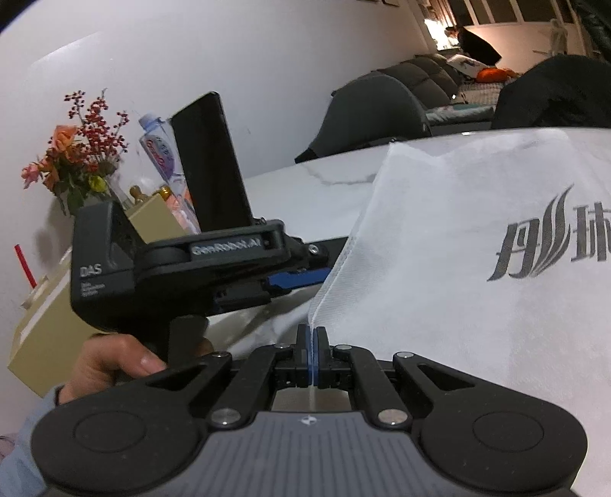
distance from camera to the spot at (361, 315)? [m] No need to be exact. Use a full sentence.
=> From the viewpoint of this photo, the spot at (361, 315) is 0.17 metres away.
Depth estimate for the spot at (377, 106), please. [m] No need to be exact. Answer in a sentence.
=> The distance between the camera and the spot at (377, 106) comes out to 0.96 metres.
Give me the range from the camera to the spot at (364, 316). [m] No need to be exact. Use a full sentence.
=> The spot at (364, 316) appears at a camera distance of 0.16 metres.
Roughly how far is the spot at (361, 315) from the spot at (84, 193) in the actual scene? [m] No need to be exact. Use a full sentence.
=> The distance of the spot at (361, 315) from the spot at (84, 193) is about 0.62 metres.
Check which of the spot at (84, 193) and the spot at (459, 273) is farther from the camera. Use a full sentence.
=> Comparing how far the spot at (84, 193) and the spot at (459, 273) are from the camera, the farther is the spot at (84, 193).
